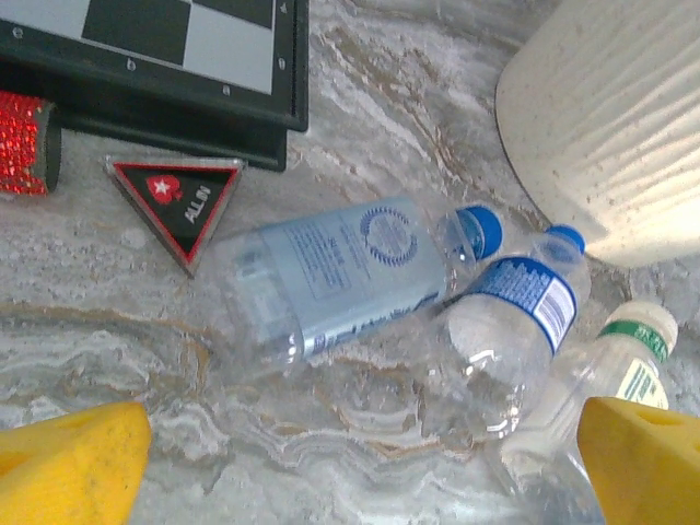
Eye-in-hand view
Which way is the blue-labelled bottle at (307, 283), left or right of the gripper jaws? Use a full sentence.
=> Aligning the TCP with the blue-labelled bottle at (307, 283) requires a shift to the left.
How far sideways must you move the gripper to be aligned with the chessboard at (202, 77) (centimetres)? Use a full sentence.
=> Measured sideways from the fingers, the position of the chessboard at (202, 77) is 7.3 cm left.
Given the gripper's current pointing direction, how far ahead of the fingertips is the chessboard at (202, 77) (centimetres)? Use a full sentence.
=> The chessboard at (202, 77) lies ahead of the gripper tips, along the gripper axis, by 14.2 cm.
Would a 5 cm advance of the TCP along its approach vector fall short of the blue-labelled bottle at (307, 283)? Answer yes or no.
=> Yes
